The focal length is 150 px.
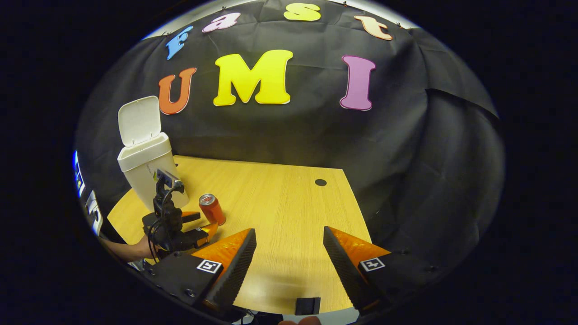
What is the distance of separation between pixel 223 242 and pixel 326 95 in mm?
599

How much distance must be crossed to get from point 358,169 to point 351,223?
0.361 meters

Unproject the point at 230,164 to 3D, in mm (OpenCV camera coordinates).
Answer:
(-319, -16, 730)

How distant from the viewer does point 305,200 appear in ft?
1.713

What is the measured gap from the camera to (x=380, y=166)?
2.111ft

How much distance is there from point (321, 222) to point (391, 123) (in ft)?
1.911

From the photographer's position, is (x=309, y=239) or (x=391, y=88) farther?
(x=391, y=88)

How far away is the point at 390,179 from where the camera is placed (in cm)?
66.7

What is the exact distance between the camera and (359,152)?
627mm

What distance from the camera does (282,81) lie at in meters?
0.478

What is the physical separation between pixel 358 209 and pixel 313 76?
608mm

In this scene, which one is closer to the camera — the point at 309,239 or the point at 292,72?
the point at 309,239

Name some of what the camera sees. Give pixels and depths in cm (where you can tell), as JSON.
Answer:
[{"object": "forearm", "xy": [128, 250]}, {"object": "can", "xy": [212, 209], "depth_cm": 33.6}, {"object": "small dark clip", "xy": [307, 306]}, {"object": "bin", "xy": [146, 164]}]

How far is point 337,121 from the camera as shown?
556 millimetres

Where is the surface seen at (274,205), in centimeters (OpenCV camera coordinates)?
(-5.3, 15.2, 49.3)

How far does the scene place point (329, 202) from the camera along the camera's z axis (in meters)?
0.515

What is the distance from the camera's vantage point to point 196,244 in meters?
0.208

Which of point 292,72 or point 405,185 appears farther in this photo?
point 405,185
